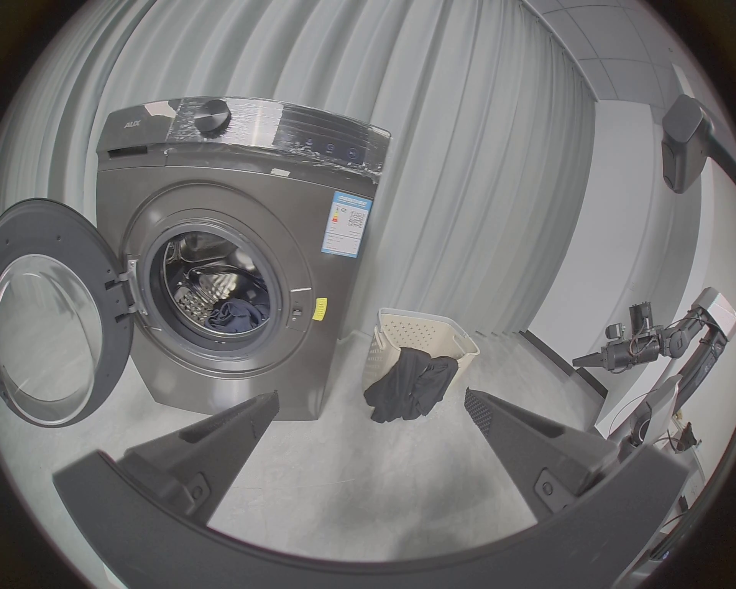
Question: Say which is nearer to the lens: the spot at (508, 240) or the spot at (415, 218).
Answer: The spot at (415, 218)

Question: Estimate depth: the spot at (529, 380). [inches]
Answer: 44.4 inches

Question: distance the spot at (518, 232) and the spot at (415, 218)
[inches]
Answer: 31.8 inches

